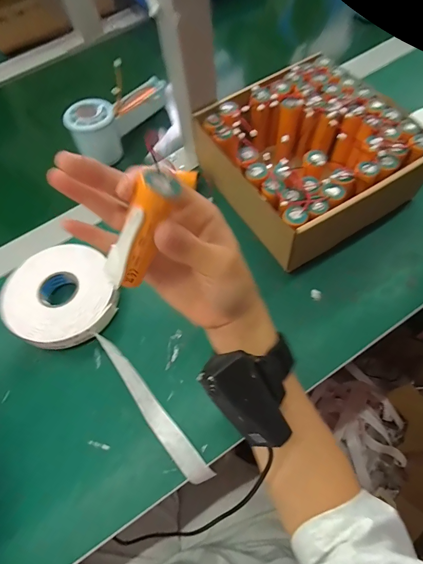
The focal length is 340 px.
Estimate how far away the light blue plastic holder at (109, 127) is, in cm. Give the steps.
Edges: (62, 119), (166, 85)
Physical span ≈ 14.4 cm
Span in pixels = √((166 - 62)² + (119 - 85)²) = 109 px
Distance = focal length · physical span / span in pixels = 340 · 14.4 / 109 = 44.9 cm
